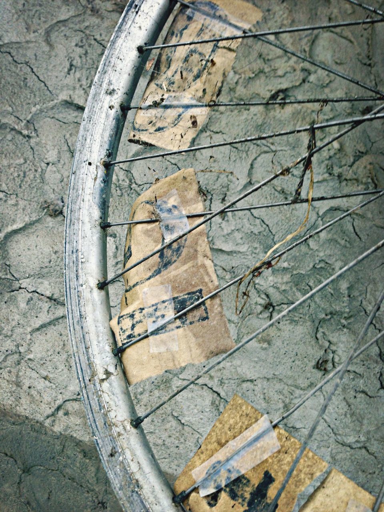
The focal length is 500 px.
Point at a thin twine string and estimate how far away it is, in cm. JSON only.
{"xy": [287, 239], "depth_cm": 34.6}
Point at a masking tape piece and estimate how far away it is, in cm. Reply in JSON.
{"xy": [237, 457], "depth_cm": 33.0}
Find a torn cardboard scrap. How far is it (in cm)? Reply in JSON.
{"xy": [169, 284], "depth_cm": 35.1}
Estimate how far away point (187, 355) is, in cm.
34.2
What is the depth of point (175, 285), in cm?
35.0
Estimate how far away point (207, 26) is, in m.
0.383
